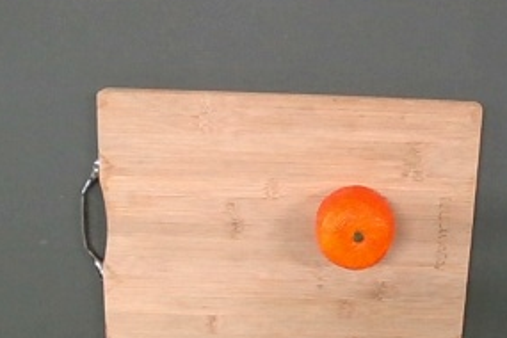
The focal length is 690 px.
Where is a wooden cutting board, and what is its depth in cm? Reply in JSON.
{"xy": [217, 180], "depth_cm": 60.6}
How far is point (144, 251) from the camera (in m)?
0.618
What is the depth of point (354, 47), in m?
0.596
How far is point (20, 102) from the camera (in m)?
0.594
